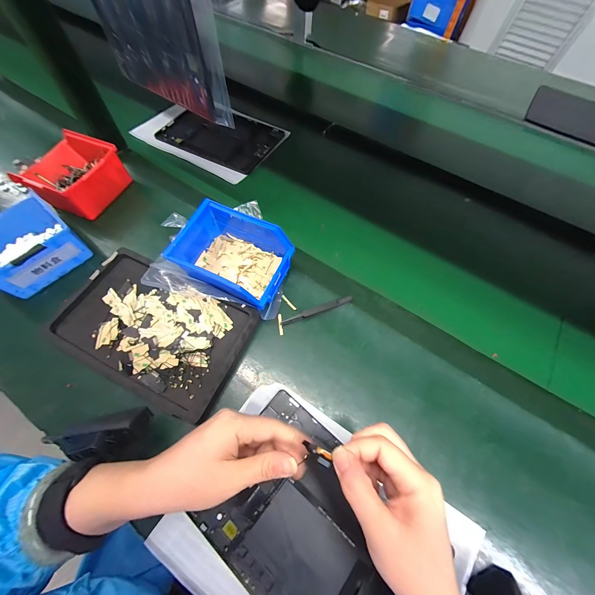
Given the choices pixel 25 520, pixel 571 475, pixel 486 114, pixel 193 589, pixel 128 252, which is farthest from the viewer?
pixel 486 114

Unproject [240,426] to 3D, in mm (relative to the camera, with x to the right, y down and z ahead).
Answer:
(-45, 103, 202)

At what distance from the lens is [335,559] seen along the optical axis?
0.255 m

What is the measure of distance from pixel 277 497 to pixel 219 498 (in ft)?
0.373

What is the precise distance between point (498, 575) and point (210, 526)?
257 millimetres

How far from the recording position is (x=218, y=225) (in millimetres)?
411

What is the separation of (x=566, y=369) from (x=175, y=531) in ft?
1.759

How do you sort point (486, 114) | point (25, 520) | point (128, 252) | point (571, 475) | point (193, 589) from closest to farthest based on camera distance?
1. point (25, 520)
2. point (193, 589)
3. point (571, 475)
4. point (128, 252)
5. point (486, 114)

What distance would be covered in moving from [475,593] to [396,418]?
14.5 cm

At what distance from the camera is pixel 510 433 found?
0.312 m

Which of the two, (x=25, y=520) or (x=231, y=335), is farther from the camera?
(x=231, y=335)

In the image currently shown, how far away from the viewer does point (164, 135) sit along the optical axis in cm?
60.2

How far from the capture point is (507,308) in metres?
0.406

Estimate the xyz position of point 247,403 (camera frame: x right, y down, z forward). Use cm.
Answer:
(-6.1, 12.9, 31.0)

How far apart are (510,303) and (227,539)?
19.85 inches

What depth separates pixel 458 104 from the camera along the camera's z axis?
68.9cm

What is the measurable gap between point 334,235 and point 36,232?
0.562m

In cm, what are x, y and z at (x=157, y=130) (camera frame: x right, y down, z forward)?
(-33.9, -40.6, 61.5)

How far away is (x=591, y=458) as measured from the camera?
1.001 feet

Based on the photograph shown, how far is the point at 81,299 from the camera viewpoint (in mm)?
385

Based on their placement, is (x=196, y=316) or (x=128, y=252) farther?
(x=128, y=252)

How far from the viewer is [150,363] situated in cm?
32.6
